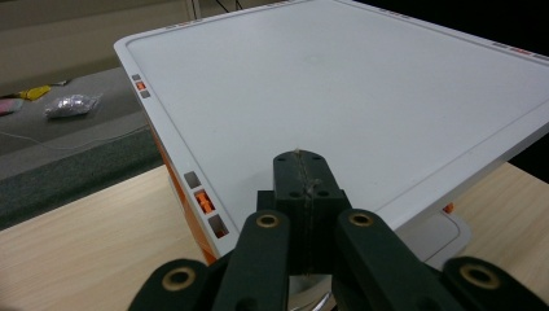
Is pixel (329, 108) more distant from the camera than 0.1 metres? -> Yes.
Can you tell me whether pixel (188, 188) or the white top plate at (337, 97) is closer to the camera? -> Pixel (188, 188).
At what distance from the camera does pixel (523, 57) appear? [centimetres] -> 19.0 centimetres.
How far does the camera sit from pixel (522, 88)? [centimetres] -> 16.3 centimetres.
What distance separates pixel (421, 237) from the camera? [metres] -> 0.274 metres.
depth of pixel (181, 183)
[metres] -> 0.120 metres.
